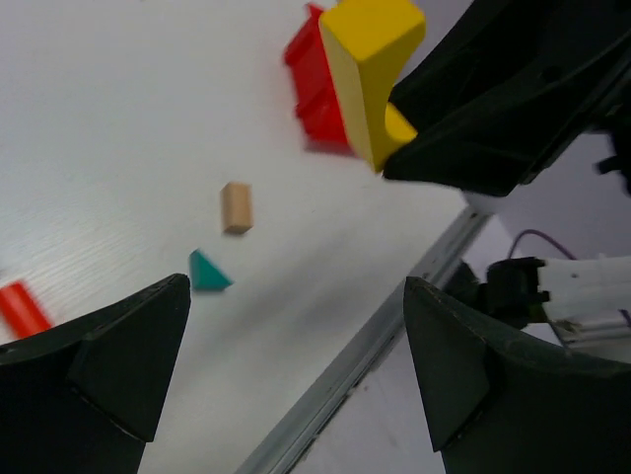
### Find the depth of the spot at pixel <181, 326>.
In this image, the depth of the spot at pixel <181, 326> is roughly 14.5 centimetres.

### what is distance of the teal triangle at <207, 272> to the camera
Relative to the camera, the teal triangle at <207, 272> sits at a depth of 37.1 centimetres.

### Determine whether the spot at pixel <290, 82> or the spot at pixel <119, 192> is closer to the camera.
For the spot at pixel <290, 82> versus the spot at pixel <119, 192>, closer to the camera is the spot at pixel <119, 192>.

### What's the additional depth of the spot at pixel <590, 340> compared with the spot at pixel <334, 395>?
Measured from the camera, the spot at pixel <590, 340> sits behind the spot at pixel <334, 395> by 29.7 centimetres.

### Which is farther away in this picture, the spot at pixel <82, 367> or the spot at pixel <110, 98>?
For the spot at pixel <82, 367> versus the spot at pixel <110, 98>, the deeper object is the spot at pixel <110, 98>.

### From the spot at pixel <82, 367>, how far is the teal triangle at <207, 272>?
distance from the spot at pixel <82, 367> to the teal triangle at <207, 272> is roughly 29.3 centimetres

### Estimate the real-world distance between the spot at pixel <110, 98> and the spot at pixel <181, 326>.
Between the spot at pixel <110, 98> and the spot at pixel <181, 326>, the distance is 34.4 centimetres.

